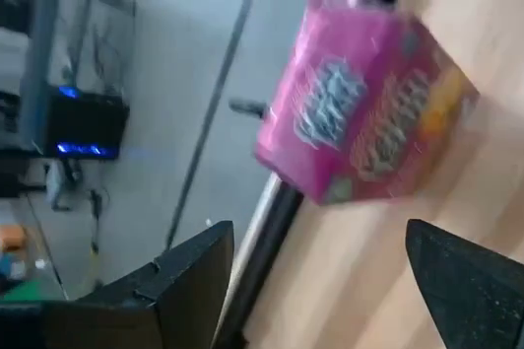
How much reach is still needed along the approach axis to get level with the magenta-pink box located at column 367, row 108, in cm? The magenta-pink box located at column 367, row 108: 1.9 cm.
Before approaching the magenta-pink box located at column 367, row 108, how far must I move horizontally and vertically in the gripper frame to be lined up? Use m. The in-plane displacement from the gripper axis to the magenta-pink box located at column 367, row 108 amounts to 0.016 m right and 0.039 m up.
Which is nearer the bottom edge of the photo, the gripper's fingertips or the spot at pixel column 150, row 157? The gripper's fingertips are closer to the bottom edge than the spot at pixel column 150, row 157.
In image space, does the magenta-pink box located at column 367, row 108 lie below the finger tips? No.
